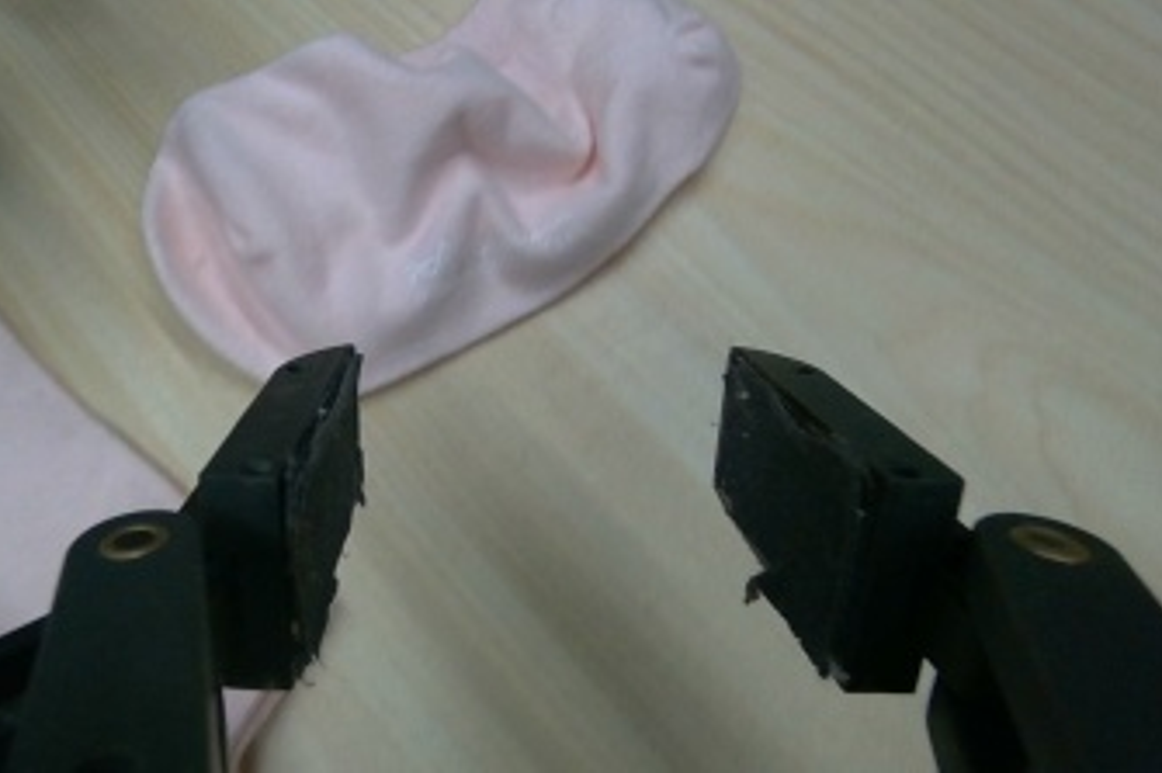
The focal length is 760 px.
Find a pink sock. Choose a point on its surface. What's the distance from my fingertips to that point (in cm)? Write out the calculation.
Where the fingertips would meet: at (533, 400), depth ≈ 11.2 cm
Pink sock: at (397, 195), depth ≈ 16.4 cm
Forward = object depth − fingertip depth = 16.4 − 11.2 = 5.2 cm
Right of the fingertips ≈ -2.6 cm
Down from the fingertips ≈ -4.1 cm
Straight-line distance = √(forward² + right² + down²) = √(5.2² + (-2.6)² + (-4.1)²) = 7.1 cm
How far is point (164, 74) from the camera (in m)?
0.20
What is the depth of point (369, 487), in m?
0.16
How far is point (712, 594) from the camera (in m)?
0.15
